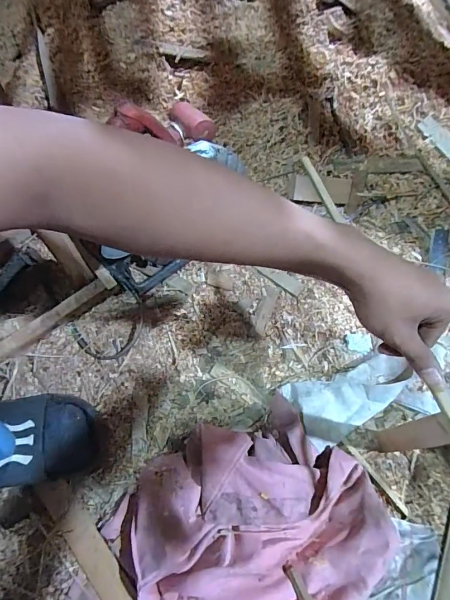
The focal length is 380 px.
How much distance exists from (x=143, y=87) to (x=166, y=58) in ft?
0.261

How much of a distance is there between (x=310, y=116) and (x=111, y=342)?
520mm

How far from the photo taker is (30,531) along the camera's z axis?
0.462 metres

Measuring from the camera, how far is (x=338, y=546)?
423 millimetres

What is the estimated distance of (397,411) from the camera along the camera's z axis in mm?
508

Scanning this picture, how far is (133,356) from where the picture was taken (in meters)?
0.558

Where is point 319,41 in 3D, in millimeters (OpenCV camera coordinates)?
(182, -501, 755)

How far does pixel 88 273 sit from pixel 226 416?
0.985 feet

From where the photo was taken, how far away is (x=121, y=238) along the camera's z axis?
0.884 ft

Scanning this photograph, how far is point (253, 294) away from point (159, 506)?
0.328 metres

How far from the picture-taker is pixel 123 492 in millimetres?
472

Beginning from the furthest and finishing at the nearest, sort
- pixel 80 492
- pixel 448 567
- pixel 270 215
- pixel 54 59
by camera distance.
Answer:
1. pixel 54 59
2. pixel 80 492
3. pixel 448 567
4. pixel 270 215

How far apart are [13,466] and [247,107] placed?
2.167 feet

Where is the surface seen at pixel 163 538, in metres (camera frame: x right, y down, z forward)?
(-0.070, 0.272, 0.416)

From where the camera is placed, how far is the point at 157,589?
40.7cm

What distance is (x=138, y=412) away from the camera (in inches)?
20.14

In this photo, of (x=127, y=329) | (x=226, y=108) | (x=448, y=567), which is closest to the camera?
(x=448, y=567)

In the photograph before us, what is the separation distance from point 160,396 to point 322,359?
239 mm

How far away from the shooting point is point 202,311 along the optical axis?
1.921 ft

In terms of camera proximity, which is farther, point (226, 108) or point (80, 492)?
point (226, 108)

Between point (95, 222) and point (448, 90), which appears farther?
point (448, 90)

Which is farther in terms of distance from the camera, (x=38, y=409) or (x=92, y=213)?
(x=38, y=409)

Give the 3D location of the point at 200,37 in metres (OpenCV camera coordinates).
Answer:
(-0.046, -0.486, 0.722)
